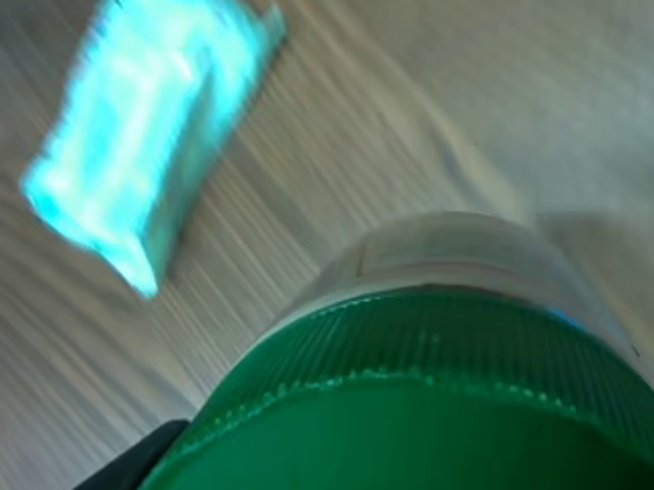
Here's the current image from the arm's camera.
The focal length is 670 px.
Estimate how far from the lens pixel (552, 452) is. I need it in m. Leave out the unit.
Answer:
0.058
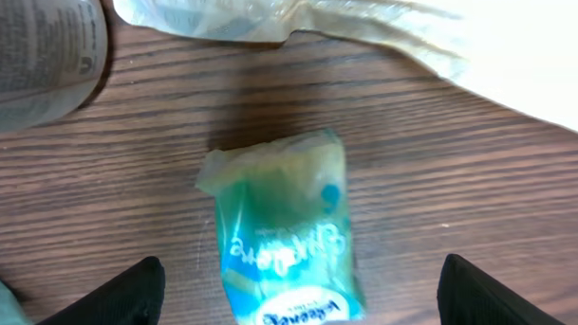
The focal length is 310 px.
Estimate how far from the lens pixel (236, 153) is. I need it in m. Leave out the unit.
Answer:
0.117
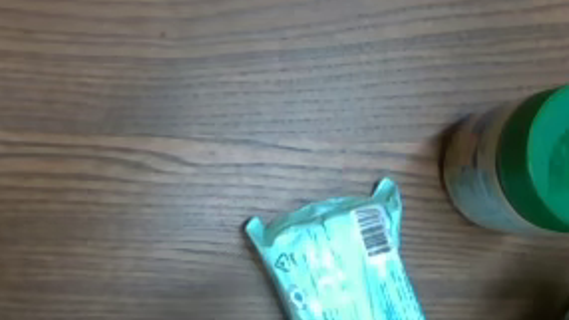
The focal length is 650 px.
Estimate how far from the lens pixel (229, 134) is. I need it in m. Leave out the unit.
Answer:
0.333
